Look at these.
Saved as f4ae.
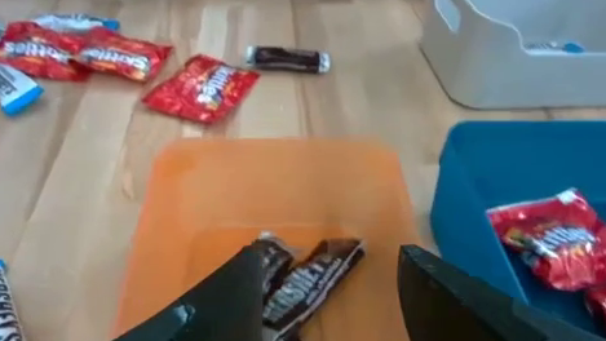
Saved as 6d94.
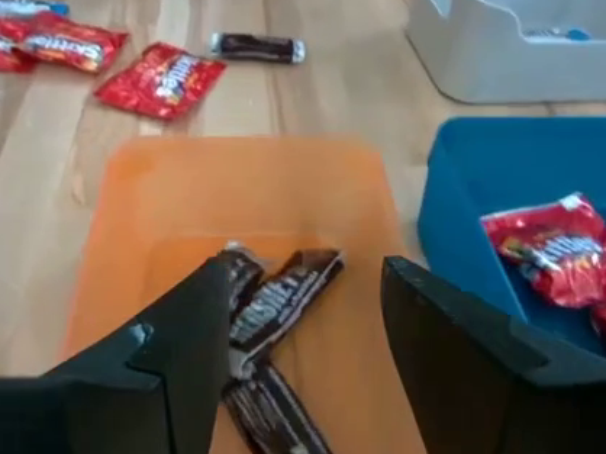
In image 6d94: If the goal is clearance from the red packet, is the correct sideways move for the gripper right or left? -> right
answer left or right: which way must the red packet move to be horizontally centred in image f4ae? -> right
